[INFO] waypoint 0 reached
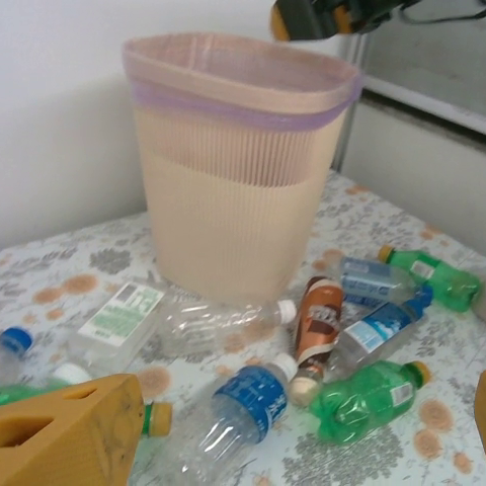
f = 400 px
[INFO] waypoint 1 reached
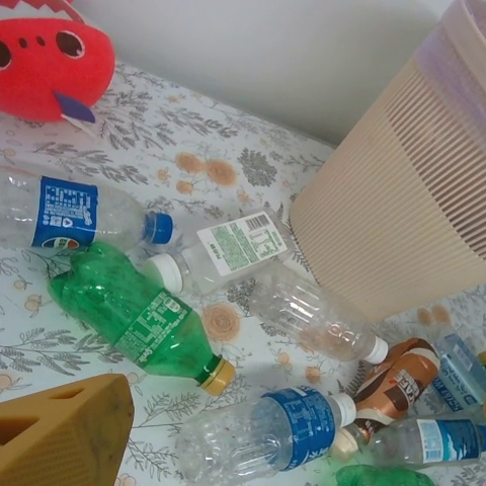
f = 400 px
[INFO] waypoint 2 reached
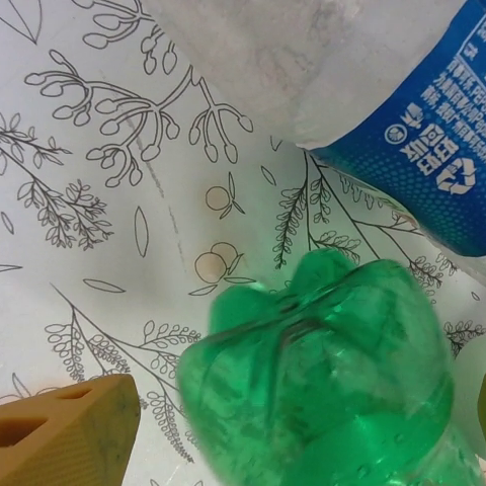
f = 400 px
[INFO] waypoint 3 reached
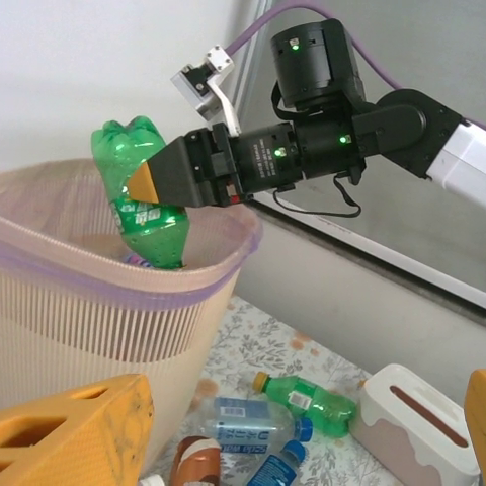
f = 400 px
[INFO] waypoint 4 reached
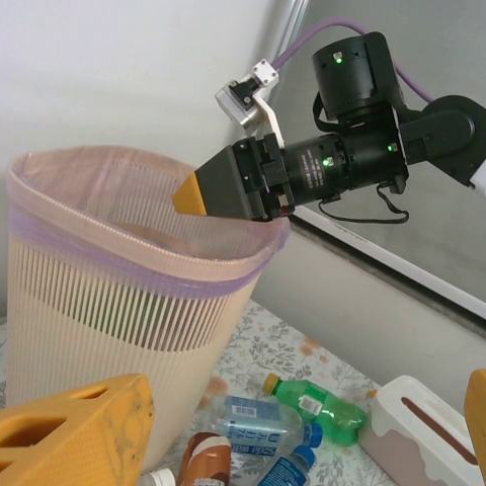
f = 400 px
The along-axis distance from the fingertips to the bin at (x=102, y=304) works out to 20.3 centimeters.
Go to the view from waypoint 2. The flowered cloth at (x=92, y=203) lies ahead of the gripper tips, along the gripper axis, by 3.0 centimeters.
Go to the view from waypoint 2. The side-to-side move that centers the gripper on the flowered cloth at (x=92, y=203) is 5.8 centimeters to the left.
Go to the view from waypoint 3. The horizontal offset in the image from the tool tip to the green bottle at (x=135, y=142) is 15.1 centimeters to the left.
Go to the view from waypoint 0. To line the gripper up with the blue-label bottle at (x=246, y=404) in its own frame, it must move 22.0 centimeters down.
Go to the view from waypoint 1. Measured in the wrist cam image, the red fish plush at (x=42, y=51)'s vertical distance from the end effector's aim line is 7.6 centimeters up.
